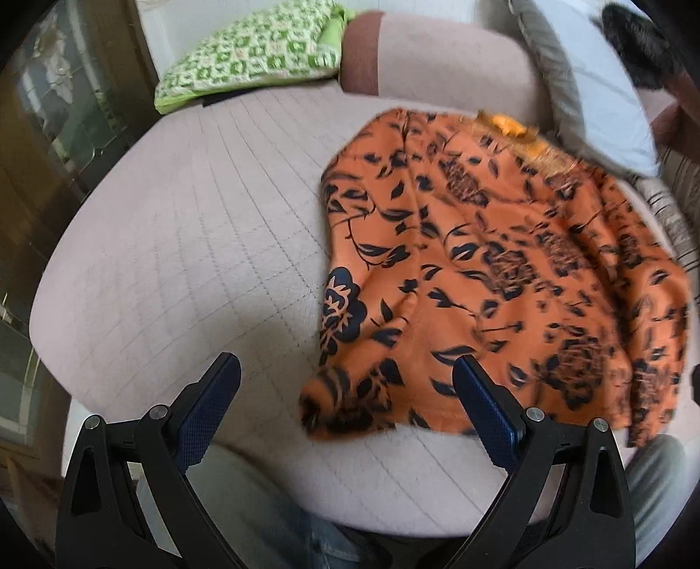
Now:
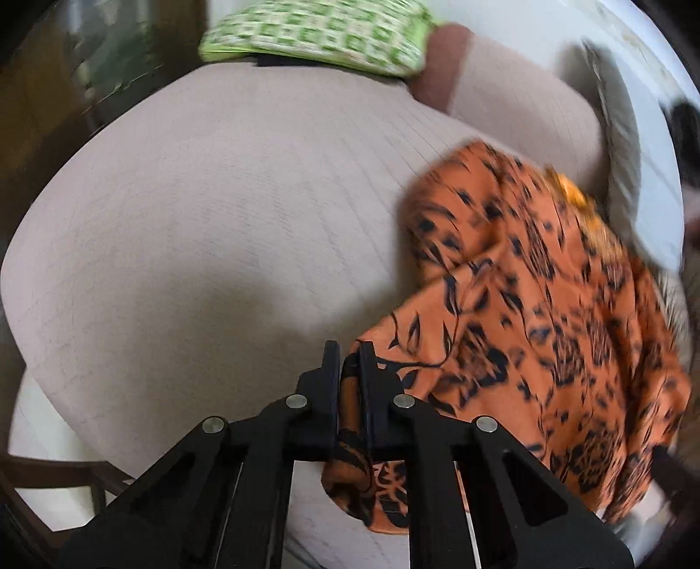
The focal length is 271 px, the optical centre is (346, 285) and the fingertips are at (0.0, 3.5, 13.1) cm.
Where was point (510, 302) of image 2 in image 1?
[426, 230]
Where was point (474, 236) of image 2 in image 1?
[380, 186]
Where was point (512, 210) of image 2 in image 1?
[414, 155]
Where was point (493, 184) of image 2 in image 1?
[398, 139]
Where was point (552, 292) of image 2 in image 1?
[486, 216]
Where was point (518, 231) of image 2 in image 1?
[424, 171]
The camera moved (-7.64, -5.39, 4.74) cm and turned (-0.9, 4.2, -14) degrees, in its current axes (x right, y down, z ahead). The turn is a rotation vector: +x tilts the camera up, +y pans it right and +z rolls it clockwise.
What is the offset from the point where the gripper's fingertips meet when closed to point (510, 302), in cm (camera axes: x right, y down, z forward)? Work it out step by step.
Same point in image 1: (426, 230)
Lens distortion: too large to triangulate
Estimated depth ≈ 20.2 cm
Right of the camera ≈ 14.2 cm
Down from the camera ≈ 1.4 cm
Offset = (right, down, depth) − fingertips = (14.2, 1.4, 20.2) − (0.0, 3.5, 13.1) = (14.2, -2.1, 7.1) cm
Between the fingers? no
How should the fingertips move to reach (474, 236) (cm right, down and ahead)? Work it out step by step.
Same point in image 1: (380, 186)
Lens distortion: too large to triangulate
Estimated depth ≈ 21.2 cm
Right of the camera ≈ 11.1 cm
Down from the camera ≈ -4.3 cm
Offset = (right, down, depth) − fingertips = (11.1, -4.3, 21.2) − (0.0, 3.5, 13.1) = (11.1, -7.8, 8.1) cm
Between the fingers? no
